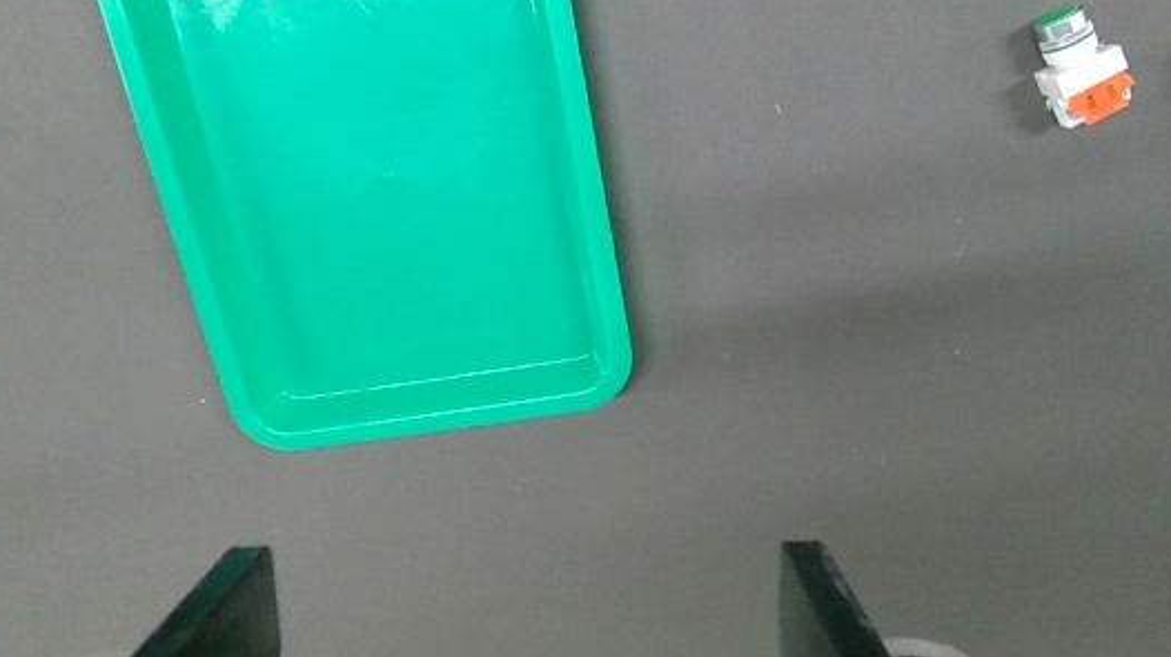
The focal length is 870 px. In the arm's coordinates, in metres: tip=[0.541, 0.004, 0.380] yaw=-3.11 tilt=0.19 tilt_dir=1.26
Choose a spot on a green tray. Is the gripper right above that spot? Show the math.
Green tray: at (348, 47)
Going straight down, the gripper lands at: (607, 219)
Error right in the image ≈ -0.155 m
Error up in the image ≈ 0.101 m
Image right, in the arm's axes = (cos(yaw), sin(yaw)) = (cos(-3.11), sin(-3.11)) = (-1.000, -0.032)
Image up, in the arm's axes = (-sin(yaw), cos(yaw)) = (0.032, -1.000)
Move = error right × image right + error up × image up = -0.155 × (-1.000, -0.032) + 0.101 × (0.032, -1.000) = (0.158, -0.096) m
Goal = tip + move = (0.541, 0.004) + (0.158, -0.096) = (0.699, -0.092) m
Length of the move = √(0.158² + (-0.096)²) = 0.185 m
Lined up (within 0.02 m)? 0.185 ≥ 0.02, so no
